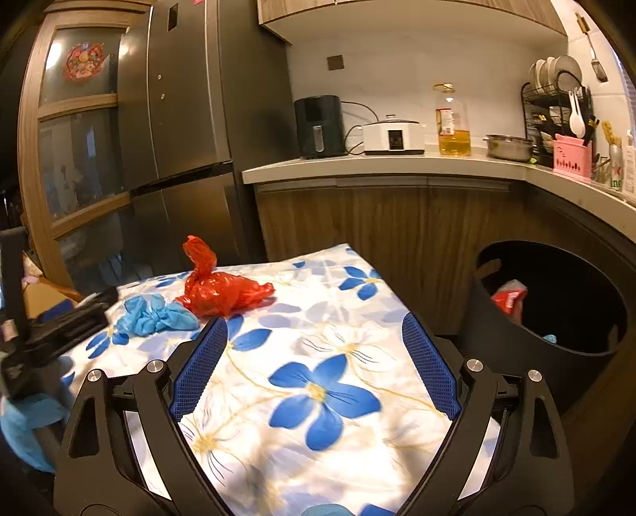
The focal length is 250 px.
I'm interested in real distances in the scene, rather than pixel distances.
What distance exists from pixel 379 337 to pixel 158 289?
1.278ft

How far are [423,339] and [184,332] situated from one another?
0.945 feet

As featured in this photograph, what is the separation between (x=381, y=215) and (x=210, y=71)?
2.502 feet

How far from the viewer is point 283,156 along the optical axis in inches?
43.54

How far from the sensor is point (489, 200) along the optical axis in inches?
23.79

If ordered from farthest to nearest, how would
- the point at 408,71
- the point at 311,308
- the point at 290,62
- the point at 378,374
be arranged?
the point at 290,62 > the point at 408,71 > the point at 311,308 > the point at 378,374

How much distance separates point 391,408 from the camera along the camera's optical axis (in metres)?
0.161

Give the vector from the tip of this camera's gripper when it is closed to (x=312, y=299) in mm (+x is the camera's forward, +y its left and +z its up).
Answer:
(216, 4, -30)

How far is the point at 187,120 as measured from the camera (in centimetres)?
67.2

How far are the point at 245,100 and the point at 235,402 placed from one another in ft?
3.203

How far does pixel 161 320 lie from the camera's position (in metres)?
0.269

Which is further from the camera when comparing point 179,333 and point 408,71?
point 408,71

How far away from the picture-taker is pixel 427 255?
752 millimetres

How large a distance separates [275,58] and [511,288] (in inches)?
52.38

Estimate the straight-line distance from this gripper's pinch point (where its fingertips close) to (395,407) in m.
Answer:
0.117

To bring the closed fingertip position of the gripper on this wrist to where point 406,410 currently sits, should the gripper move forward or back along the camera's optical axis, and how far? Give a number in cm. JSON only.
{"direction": "forward", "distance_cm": 2.7}

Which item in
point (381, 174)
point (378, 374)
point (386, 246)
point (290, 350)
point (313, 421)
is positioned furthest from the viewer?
point (386, 246)

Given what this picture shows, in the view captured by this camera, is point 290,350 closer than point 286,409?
No

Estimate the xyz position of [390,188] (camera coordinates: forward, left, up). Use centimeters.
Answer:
(70.5, -23.5, 19.8)

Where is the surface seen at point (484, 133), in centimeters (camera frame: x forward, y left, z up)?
(90.6, -87.8, 61.6)

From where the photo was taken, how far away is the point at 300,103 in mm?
950

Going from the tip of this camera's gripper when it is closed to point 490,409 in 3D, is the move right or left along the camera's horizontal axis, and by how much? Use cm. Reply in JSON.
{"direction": "right", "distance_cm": 5.2}

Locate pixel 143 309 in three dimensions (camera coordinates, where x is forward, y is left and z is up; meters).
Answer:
(0.268, 0.238, -0.079)

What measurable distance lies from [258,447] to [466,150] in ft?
3.736

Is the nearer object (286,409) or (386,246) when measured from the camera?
(286,409)

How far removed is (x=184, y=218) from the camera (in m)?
0.863

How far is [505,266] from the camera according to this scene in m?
0.261
